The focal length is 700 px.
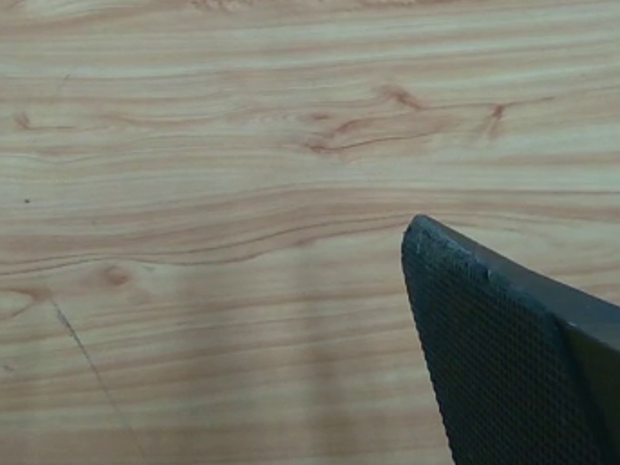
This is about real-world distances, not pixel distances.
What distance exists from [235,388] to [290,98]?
122 mm

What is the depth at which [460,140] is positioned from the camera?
0.29 m

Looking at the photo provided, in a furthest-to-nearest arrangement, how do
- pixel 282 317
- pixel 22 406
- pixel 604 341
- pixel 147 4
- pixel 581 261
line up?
pixel 147 4, pixel 581 261, pixel 282 317, pixel 22 406, pixel 604 341

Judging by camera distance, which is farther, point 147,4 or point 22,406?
point 147,4

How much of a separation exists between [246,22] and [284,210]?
3.86 inches

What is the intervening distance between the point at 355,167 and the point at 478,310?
16.7cm

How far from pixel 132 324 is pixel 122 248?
3.0 cm

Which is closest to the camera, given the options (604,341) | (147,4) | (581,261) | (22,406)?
(604,341)

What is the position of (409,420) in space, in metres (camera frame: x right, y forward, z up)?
(0.031, 0.241, -0.060)

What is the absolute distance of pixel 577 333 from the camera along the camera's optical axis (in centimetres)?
9.7

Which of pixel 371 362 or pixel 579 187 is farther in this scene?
pixel 579 187

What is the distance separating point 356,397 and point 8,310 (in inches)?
4.88

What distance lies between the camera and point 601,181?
0.952 ft

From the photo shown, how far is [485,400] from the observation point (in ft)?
0.39

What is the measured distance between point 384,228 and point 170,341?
89mm

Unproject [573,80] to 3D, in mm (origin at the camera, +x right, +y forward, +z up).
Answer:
(111, 312, 65)

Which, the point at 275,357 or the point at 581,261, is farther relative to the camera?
the point at 581,261

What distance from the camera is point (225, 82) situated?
0.970 feet

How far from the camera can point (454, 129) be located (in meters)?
0.29

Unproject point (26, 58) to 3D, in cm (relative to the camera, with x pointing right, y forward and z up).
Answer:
(-12.6, 29.2, 7.7)

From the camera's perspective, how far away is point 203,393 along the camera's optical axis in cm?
23.7

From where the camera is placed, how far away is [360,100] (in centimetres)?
29.7

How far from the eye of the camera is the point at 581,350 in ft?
0.30
